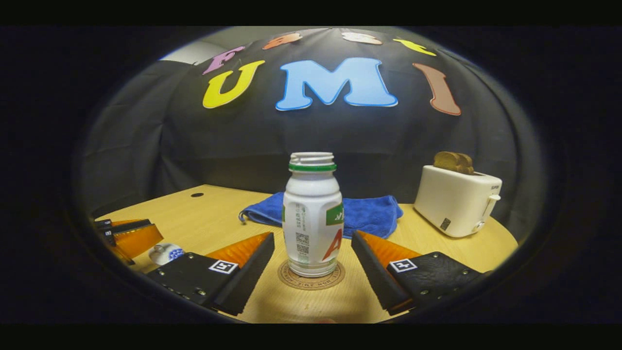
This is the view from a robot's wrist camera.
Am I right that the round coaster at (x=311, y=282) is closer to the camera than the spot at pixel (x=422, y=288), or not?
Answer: No
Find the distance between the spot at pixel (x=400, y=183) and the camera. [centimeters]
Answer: About 41.4 cm
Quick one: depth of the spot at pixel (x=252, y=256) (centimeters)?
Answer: About 9.5 cm
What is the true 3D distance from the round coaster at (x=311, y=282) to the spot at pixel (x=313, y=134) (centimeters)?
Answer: About 41.4 cm
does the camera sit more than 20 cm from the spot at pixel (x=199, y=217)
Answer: Yes
